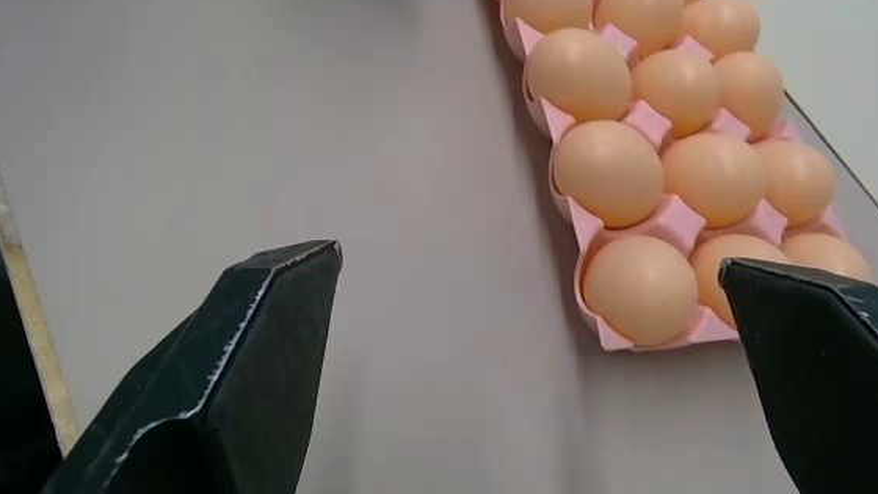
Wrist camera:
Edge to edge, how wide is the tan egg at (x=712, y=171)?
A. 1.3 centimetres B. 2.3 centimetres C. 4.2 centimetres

C

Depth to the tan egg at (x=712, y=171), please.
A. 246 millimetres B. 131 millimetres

A

